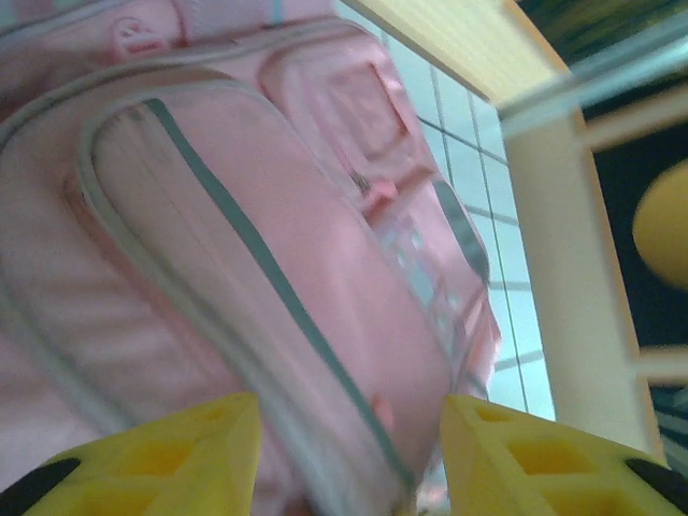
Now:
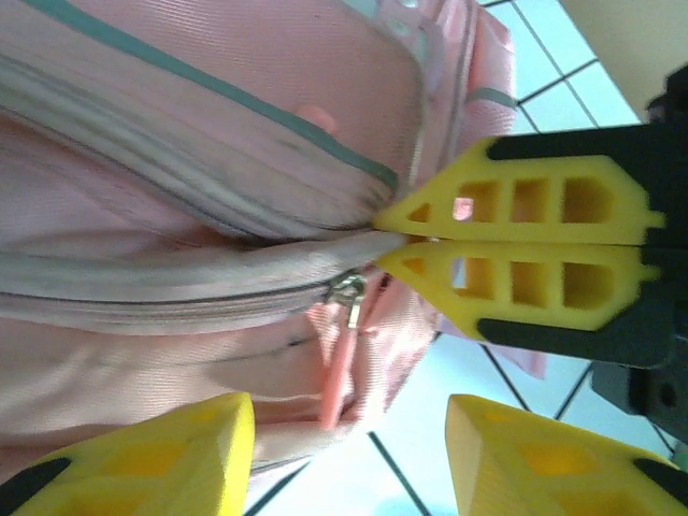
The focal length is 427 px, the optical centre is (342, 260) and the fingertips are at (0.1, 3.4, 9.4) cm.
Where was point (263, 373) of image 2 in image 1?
out of view
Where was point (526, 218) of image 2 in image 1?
out of view
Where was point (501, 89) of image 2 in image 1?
[482, 379]
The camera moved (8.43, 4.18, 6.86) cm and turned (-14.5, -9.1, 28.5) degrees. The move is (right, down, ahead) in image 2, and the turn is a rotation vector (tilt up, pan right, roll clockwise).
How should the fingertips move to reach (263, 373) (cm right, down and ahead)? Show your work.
Same point in image 1: out of view, so can't triangulate
Depth by eye ≈ 12.1 cm
Right of the camera = (x - centre x) · depth / focal length = (263 - 342) · 12.1 / 427 = -2.2 cm
Down from the camera = (y - centre y) · depth / focal length = (373 - 260) · 12.1 / 427 = 3.2 cm
From the fingertips = (right, down, depth) - fingertips = (-2.2, 3.2, 12.1) - (0.1, 3.4, 9.4) = (-2.3, -0.2, 2.7) cm
Between the fingers? no
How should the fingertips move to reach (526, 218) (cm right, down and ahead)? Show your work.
Same point in image 1: out of view, so can't triangulate
Depth by eye ≈ 10.5 cm
Right of the camera = (x - centre x) · depth / focal length = (526 - 342) · 10.5 / 427 = 4.5 cm
Down from the camera = (y - centre y) · depth / focal length = (218 - 260) · 10.5 / 427 = -1.0 cm
From the fingertips = (right, down, depth) - fingertips = (4.5, -1.0, 10.5) - (0.1, 3.4, 9.4) = (4.4, -4.4, 1.1) cm
Between the fingers? no
